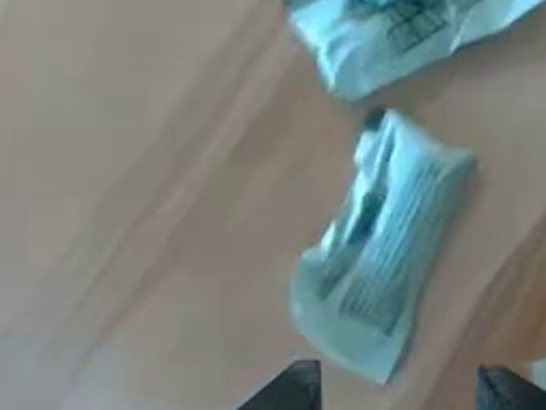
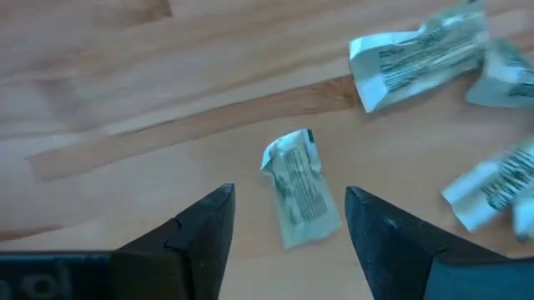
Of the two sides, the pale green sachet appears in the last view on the right.
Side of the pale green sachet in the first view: right.
